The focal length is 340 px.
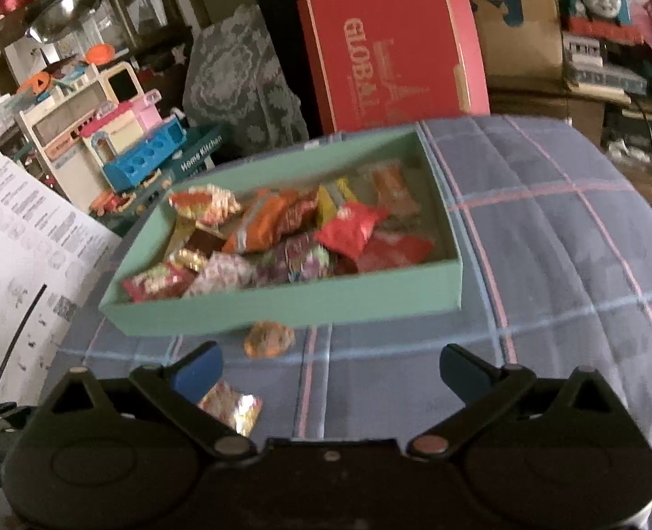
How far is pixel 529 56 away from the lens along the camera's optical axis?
0.514 meters

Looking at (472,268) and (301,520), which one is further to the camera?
(472,268)

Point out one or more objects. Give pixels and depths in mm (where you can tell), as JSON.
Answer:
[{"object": "green box", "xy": [298, 303], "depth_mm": 279}, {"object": "toy kitchen", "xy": [135, 146], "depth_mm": 832}, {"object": "red-yellow packet", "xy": [231, 408], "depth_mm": 250}, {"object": "red gift box", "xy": [389, 51], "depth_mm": 539}, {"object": "white instruction sheet", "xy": [8, 260]}]

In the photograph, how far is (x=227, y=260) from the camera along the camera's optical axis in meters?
0.365

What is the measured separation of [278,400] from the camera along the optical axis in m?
0.260

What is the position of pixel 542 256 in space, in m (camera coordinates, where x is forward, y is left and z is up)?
(0.276, -0.207, 0.008)

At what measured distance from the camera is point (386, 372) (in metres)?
0.253

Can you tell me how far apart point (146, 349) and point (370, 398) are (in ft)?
0.850

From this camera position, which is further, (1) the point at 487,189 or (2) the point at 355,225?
(1) the point at 487,189

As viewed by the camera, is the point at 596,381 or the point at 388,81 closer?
the point at 596,381

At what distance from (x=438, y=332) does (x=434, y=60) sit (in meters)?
0.518

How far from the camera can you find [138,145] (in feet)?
2.752

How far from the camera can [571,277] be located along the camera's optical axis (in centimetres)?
24.9

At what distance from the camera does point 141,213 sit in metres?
0.770

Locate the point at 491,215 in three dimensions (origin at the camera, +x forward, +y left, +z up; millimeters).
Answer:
(331, -179, 53)

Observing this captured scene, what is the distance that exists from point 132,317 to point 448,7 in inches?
27.56

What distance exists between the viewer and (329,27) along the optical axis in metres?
0.546

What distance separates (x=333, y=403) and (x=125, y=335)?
28.3cm
